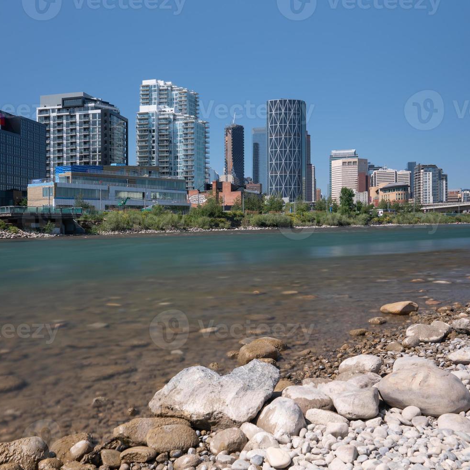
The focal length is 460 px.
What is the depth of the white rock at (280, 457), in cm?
434.8
